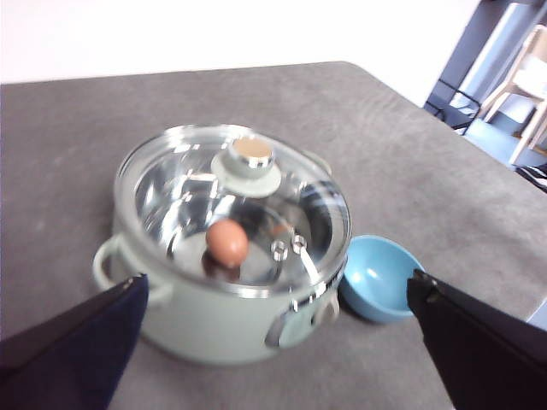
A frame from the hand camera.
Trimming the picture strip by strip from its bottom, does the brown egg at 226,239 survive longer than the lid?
No
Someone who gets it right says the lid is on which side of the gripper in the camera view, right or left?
Left
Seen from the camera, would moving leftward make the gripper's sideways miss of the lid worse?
No
